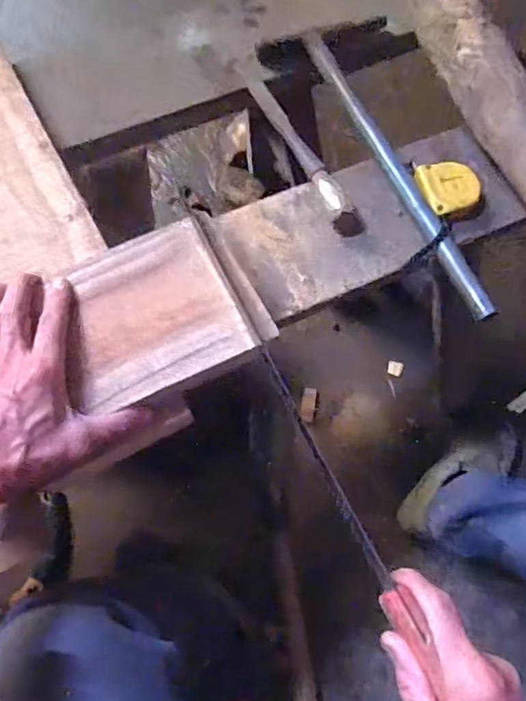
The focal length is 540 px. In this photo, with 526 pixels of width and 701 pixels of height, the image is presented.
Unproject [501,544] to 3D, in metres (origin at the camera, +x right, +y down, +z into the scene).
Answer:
(0.277, 0.226, 0.625)

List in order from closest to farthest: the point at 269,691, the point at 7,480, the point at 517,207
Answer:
the point at 7,480, the point at 517,207, the point at 269,691

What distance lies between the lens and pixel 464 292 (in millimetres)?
497

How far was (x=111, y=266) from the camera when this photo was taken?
454 mm

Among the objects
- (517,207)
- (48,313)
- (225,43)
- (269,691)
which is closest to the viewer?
(48,313)

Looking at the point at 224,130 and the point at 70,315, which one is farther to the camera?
the point at 224,130

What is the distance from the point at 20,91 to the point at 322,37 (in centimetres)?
35.0

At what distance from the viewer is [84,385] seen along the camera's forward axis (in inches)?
16.55

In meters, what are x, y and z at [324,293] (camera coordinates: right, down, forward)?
(0.059, -0.055, 0.518)

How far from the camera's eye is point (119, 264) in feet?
1.492

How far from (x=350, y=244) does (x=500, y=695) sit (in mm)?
387

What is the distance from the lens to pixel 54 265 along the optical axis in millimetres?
491

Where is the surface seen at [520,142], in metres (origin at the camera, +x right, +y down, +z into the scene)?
(0.249, -0.202, 0.521)

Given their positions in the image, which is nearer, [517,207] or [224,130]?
[517,207]

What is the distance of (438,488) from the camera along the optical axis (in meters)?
0.808

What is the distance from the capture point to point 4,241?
0.505m

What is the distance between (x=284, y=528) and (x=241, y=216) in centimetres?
51.1

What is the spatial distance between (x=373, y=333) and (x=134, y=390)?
67.4 centimetres

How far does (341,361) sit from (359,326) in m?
0.075

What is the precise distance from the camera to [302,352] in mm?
1028

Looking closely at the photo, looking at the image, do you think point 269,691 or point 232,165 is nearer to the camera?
point 269,691

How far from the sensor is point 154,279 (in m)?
0.454

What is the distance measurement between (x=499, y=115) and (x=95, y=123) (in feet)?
1.555
